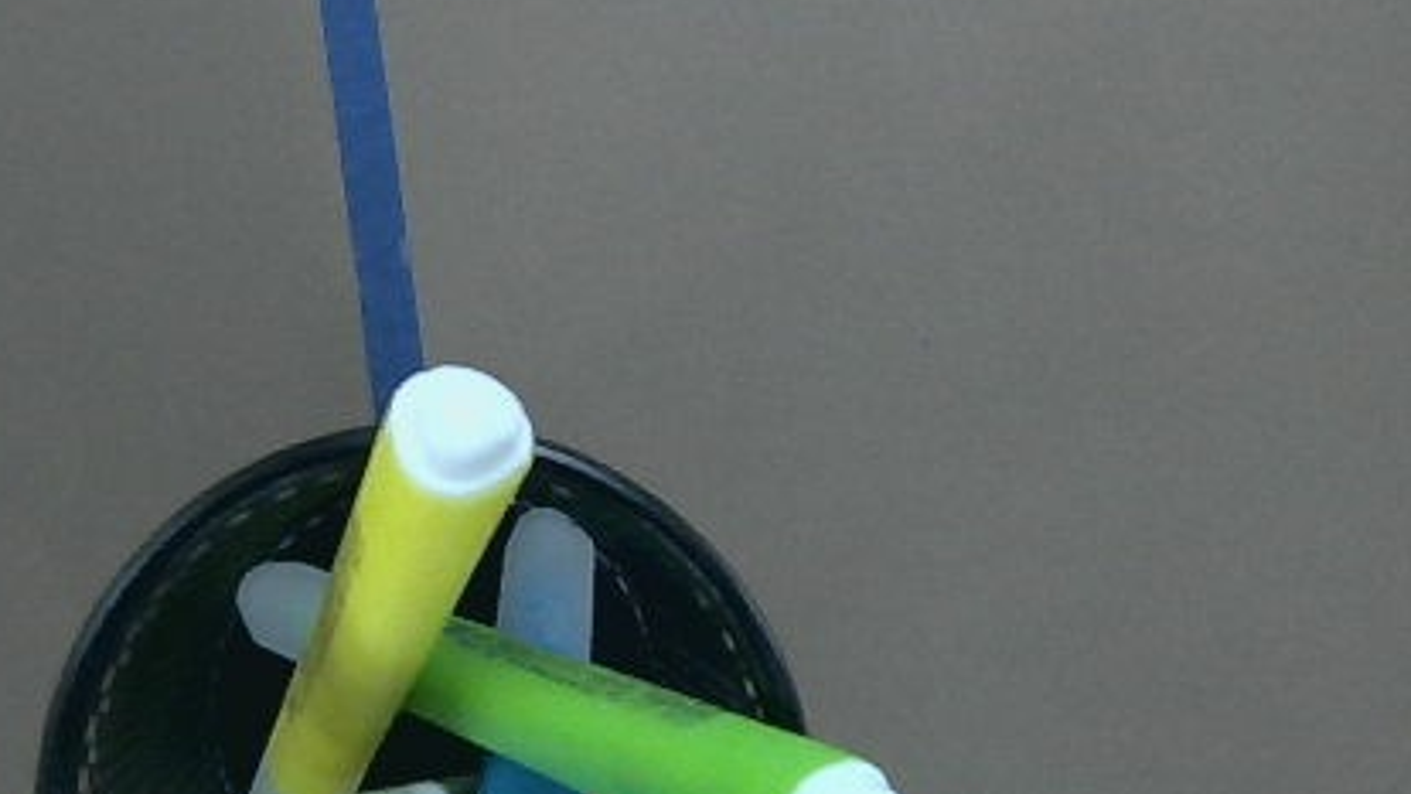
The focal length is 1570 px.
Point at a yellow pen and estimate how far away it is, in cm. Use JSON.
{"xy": [454, 441], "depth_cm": 16.1}
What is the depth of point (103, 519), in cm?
27.6
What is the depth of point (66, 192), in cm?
27.9
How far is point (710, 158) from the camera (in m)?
0.28
